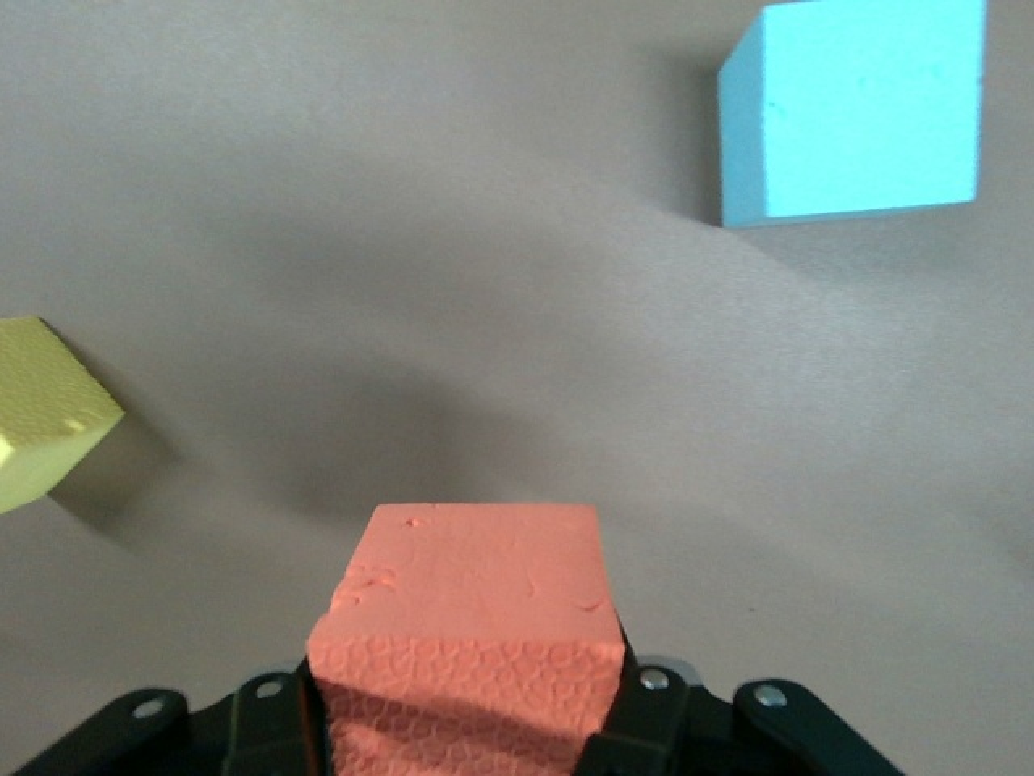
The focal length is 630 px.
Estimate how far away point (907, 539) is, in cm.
26.3
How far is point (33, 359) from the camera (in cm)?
26.0
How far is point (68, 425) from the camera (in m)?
0.254
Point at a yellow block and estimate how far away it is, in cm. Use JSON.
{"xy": [55, 411], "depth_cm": 25.3}
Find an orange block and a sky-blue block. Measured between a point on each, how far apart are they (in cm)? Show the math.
Orange block: pixel (469, 647), depth ≈ 11.5 cm
Sky-blue block: pixel (849, 97), depth ≈ 17.9 cm
Offset in the image plane ≈ 16.8 cm
Depth offset = 17.9 - 11.5 = 6.4 cm
Distance = sqrt(offset in the image plane^2 + depth offset^2) = sqrt(16.8^2 + 6.4^2) = 18.0 cm
